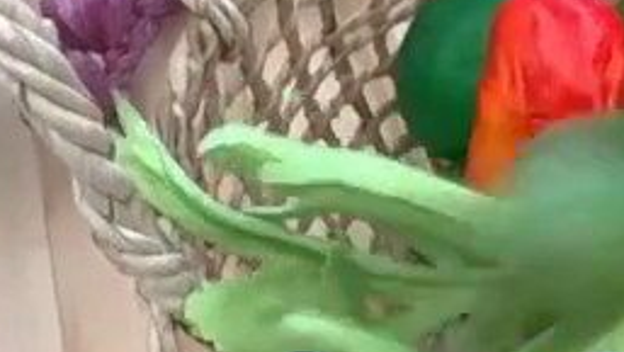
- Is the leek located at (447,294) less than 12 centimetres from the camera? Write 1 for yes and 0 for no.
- 0
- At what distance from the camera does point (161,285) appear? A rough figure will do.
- approximately 18 centimetres
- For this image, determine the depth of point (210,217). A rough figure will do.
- approximately 21 centimetres
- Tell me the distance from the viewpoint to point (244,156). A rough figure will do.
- approximately 17 centimetres
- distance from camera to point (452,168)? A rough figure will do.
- approximately 35 centimetres
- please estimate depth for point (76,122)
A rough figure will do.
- approximately 15 centimetres
